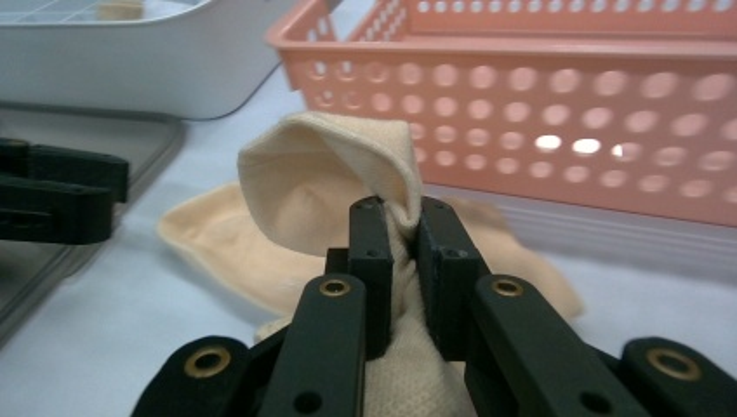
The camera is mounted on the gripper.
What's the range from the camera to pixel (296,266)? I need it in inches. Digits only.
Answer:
7.1
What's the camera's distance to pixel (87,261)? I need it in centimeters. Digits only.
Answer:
20.7
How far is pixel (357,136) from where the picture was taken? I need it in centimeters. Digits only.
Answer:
10.5
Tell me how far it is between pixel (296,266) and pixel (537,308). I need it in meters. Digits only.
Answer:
0.133
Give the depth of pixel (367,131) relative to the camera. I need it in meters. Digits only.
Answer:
0.109
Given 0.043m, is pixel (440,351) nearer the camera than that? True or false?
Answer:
false
